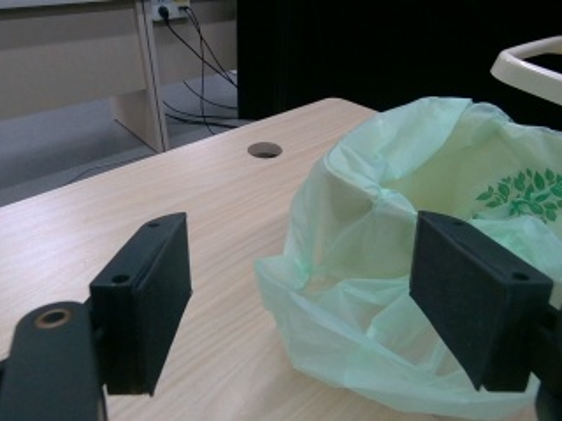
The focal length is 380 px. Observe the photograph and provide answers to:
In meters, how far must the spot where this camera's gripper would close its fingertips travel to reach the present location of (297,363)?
0.10

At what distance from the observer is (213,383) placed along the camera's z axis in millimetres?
264

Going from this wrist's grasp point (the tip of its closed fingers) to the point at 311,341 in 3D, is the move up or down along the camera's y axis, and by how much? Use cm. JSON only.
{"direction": "down", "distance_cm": 5.4}

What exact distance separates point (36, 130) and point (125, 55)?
880 millimetres

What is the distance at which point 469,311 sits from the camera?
0.08 metres

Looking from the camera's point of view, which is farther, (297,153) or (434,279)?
(297,153)

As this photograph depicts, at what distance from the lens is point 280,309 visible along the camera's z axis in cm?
19.7

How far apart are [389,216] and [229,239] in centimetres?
22.0

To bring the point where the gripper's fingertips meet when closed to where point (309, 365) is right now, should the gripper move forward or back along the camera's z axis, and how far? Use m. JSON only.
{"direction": "forward", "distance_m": 0.068}

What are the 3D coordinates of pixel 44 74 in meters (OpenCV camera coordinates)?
(-0.886, -0.510, 1.396)

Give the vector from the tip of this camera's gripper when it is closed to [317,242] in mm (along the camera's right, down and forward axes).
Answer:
(16, 13, 132)

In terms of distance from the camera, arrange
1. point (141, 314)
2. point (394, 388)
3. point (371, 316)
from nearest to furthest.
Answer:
point (141, 314) → point (394, 388) → point (371, 316)

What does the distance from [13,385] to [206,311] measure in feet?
0.89

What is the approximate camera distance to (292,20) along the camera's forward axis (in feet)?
4.77

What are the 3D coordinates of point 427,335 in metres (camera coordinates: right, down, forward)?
(0.067, 0.058, 0.176)

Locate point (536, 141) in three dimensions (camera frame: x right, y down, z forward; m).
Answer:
(0.179, -0.049, 0.270)

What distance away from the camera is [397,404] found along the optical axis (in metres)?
0.17

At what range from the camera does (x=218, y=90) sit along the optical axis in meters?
2.37

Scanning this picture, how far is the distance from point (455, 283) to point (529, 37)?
122.6 centimetres

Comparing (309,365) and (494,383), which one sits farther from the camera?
(309,365)

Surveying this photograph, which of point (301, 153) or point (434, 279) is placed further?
point (301, 153)

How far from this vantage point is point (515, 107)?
1.10 meters

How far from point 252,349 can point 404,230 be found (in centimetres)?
15.7

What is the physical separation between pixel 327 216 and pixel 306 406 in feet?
0.43

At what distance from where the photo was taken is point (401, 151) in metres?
0.26

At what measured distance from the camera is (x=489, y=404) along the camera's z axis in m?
0.17

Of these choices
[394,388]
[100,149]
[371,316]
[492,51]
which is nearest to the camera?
[394,388]
